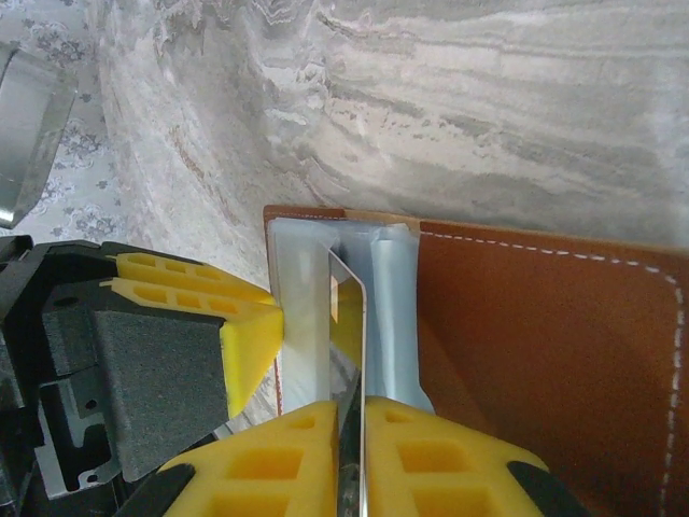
axial distance tip to the thin credit card at 347,324: 1.0 in
the thin credit card at 347,324 vertical offset from gripper line, gripper frame: 0.3 in up
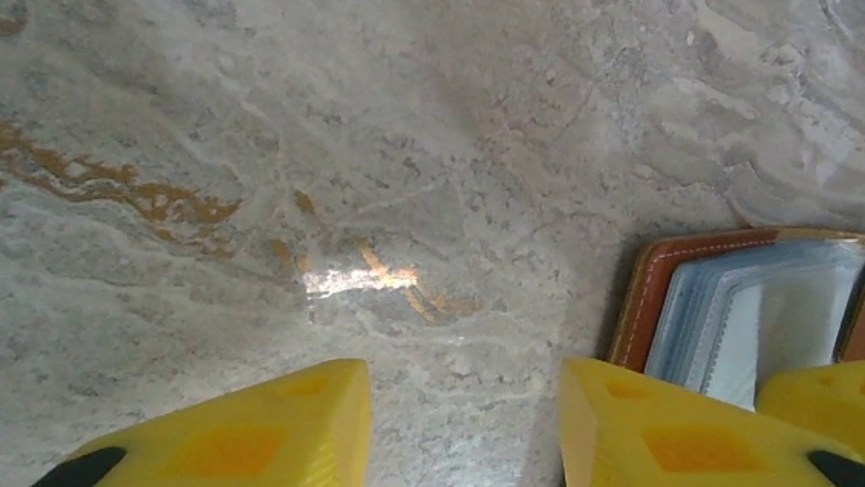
axial distance tip to the card holder at 755,311: 2.1 in
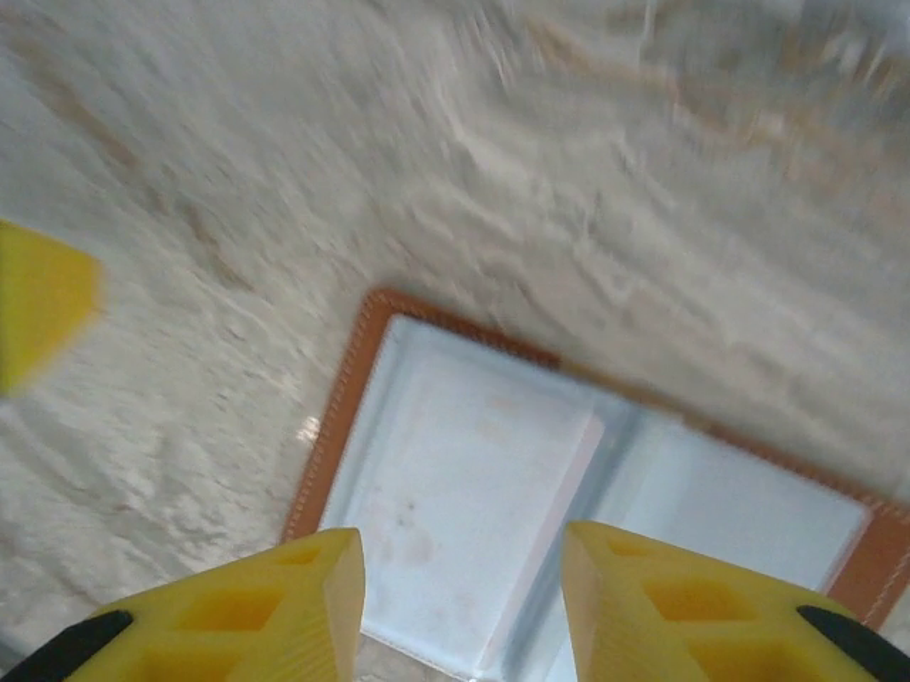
axial distance tip to the whitish credit card at 471,463: 2.2 in
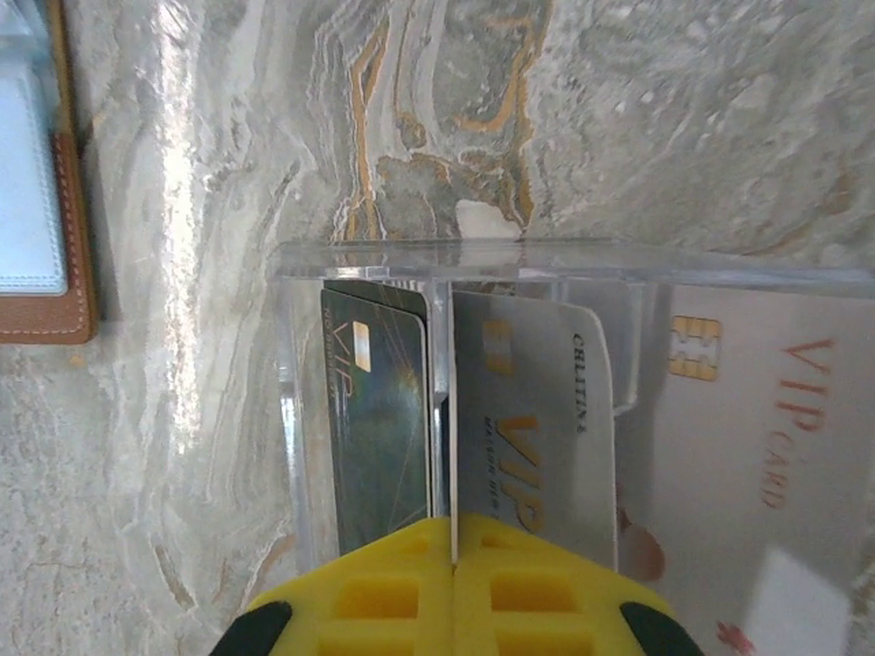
axial distance tip to the grey card at 547,369: 0.7 in
